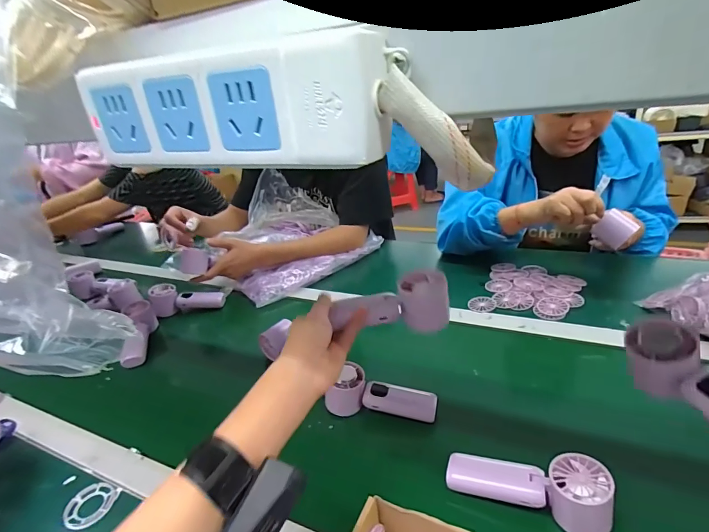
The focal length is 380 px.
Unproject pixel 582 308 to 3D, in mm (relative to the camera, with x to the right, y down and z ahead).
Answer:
(401, 75, 676)

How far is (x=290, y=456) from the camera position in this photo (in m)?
0.507

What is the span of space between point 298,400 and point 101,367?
0.534 ft

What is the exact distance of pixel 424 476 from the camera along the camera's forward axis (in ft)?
1.810

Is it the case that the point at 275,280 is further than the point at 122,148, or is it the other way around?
the point at 275,280

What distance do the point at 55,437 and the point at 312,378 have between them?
1.698 feet

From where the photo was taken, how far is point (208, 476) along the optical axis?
274 mm

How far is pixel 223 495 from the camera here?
276 mm

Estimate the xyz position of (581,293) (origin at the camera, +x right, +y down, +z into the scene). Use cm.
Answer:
(43.2, 5.2, 73.1)

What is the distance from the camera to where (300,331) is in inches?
15.23

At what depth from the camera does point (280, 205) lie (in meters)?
1.171

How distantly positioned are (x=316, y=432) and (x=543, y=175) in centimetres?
75.3

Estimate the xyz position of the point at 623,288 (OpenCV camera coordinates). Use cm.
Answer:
(56.4, 4.6, 80.6)

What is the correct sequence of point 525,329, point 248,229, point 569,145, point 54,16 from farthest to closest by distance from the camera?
1. point 248,229
2. point 569,145
3. point 525,329
4. point 54,16

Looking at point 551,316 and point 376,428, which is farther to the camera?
point 551,316

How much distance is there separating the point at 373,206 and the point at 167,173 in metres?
0.725

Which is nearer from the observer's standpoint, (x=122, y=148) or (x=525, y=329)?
(x=122, y=148)

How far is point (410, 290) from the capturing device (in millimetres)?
438

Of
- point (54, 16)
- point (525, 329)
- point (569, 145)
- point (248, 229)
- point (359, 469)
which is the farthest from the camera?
point (248, 229)

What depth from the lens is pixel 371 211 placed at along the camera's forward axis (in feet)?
3.376

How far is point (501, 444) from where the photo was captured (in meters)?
0.682

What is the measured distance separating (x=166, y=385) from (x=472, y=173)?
2.910 feet

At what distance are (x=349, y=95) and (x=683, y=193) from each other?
2.844 meters
